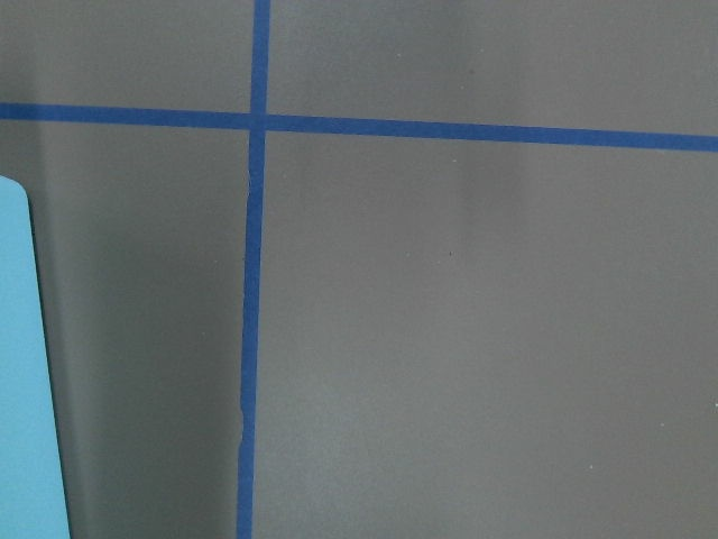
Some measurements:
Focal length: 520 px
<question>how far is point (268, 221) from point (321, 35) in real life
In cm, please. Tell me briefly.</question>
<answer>Measured in 3D, the distance from point (321, 35) to point (268, 221) is 12.2 centimeters.</answer>
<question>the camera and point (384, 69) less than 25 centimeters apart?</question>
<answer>no</answer>
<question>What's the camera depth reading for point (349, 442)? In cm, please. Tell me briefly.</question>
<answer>From where the picture was taken, point (349, 442) is about 34.2 centimeters away.</answer>
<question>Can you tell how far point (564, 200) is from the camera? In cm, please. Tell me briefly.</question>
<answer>Point (564, 200) sits 33.8 centimeters from the camera.</answer>
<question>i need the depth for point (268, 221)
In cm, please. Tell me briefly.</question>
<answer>From where the picture was taken, point (268, 221) is about 33.2 centimeters away.</answer>
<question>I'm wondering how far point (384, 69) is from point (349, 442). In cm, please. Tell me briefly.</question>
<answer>The vector from point (349, 442) to point (384, 69) has a length of 24.3 centimeters.</answer>
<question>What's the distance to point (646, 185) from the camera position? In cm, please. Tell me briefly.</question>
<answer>The camera is separated from point (646, 185) by 34.0 centimeters.</answer>
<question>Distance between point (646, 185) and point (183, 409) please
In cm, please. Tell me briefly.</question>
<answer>Between point (646, 185) and point (183, 409), the distance is 33.6 centimeters.</answer>
